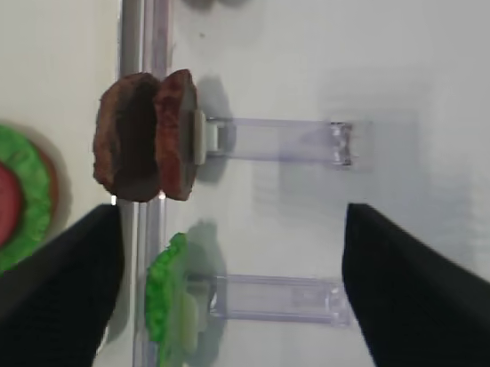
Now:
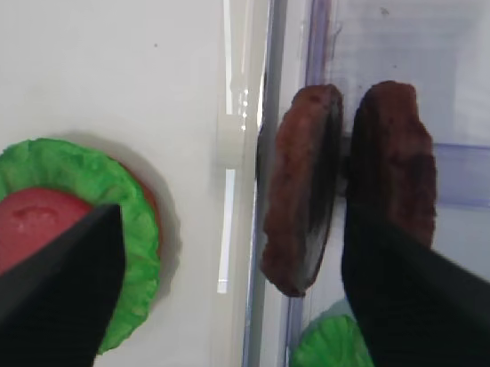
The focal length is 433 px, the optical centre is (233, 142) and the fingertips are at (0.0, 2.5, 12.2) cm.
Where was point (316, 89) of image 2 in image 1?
[131, 74]
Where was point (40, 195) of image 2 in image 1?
out of view
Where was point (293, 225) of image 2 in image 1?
[105, 143]
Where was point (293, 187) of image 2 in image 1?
[104, 119]
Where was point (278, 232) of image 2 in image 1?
[98, 148]
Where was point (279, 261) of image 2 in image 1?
[100, 167]
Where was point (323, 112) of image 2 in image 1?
[131, 84]
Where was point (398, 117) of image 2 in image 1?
[166, 83]
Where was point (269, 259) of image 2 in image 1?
[96, 167]
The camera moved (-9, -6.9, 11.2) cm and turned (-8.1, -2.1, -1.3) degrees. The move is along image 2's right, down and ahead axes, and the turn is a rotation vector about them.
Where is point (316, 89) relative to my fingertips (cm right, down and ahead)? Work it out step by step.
Same point in image 1: (131, 74)
Lens distortion: small
Without the rotation = (131, 74) rotated by (8.1, 2.1, 1.3) degrees = (147, 8)
Parallax in x = 147 - 316 = -169 px
Pixels from centre = 147 - 233 = -86 px
Depth = (focal length · move right - pixels from centre · move ahead) / parallax = (433 · (-9) - (-86) · 11.2) / (-169) = (-3897 - (-963.2)) / (-169) = -2933.8 / (-169) = 17.4 cm
Right of the camera = (x - centre x) · depth / focal length = (316 - 233) · 17.4 / 433 = 3.3 cm
Down from the camera = (y - centre y) · depth / focal length = (89 - 142) · 17.4 / 433 = -2.1 cm
Offset = (right, down, depth) - fingertips = (3.3, -2.1, 17.4) - (0.0, 2.5, 12.2) = (3.3, -4.6, 5.2) cm
If I closed now, would that point be between the fingertips? no
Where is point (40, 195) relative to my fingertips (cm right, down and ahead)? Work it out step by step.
Same point in image 1: out of view, so can't triangulate
Estimated depth ≈ 22.7 cm
Right of the camera = (x - centre x) · depth / focal length = (40 - 233) · 22.7 / 433 = -10.1 cm
Down from the camera = (y - centre y) · depth / focal length = (195 - 142) · 22.7 / 433 = 2.8 cm
Offset = (right, down, depth) - fingertips = (-10.1, 2.8, 22.7) - (0.0, 2.5, 12.2) = (-10.1, 0.3, 10.5) cm
If I closed now, would that point be between the fingertips? no
